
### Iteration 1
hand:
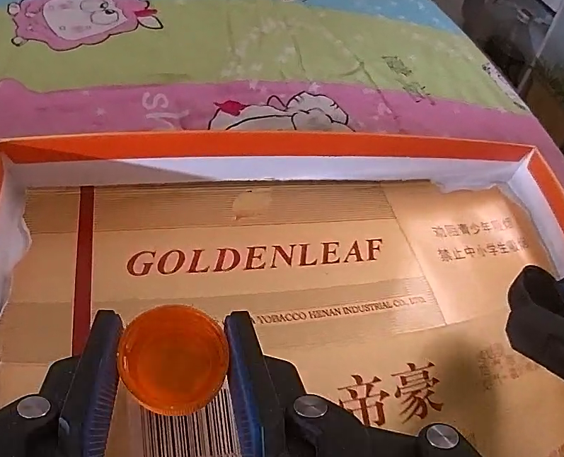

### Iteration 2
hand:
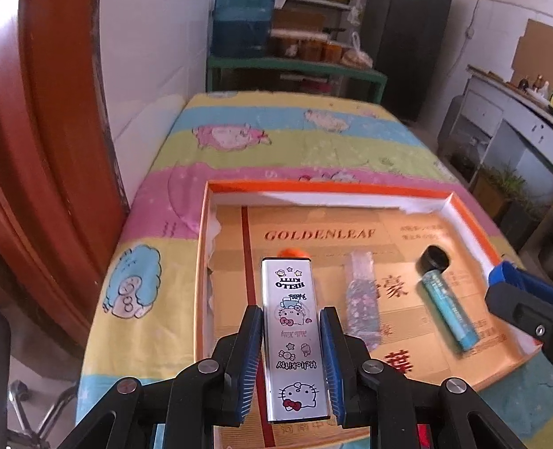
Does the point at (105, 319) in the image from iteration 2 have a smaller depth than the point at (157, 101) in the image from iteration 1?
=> yep
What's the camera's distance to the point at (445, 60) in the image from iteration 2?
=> approximately 177 cm
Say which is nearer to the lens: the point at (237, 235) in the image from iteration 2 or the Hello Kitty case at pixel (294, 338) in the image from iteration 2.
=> the Hello Kitty case at pixel (294, 338) in the image from iteration 2
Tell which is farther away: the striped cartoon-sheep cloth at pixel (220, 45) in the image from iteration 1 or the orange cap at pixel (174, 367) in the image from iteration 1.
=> the striped cartoon-sheep cloth
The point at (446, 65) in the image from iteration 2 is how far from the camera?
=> approximately 176 cm
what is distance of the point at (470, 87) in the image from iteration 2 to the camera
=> approximately 114 cm
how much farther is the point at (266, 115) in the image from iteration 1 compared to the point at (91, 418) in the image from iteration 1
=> approximately 17 cm
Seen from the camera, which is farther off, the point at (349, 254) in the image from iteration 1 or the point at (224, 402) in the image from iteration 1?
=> the point at (349, 254) in the image from iteration 1
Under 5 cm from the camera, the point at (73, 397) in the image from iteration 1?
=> nope
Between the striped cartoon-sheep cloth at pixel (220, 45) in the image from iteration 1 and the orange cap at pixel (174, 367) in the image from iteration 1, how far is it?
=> approximately 24 cm
